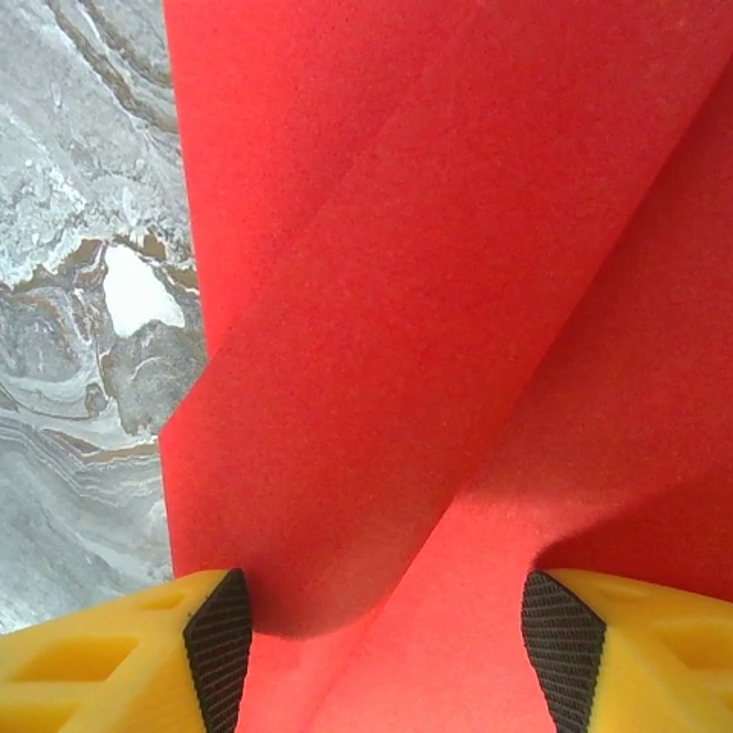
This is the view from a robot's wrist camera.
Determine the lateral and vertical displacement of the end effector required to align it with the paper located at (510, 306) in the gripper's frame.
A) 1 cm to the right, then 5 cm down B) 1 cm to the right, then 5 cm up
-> B
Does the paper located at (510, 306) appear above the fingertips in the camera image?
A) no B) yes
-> B
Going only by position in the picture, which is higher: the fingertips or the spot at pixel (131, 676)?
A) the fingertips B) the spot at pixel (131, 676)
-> A
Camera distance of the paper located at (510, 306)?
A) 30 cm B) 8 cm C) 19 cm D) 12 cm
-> B
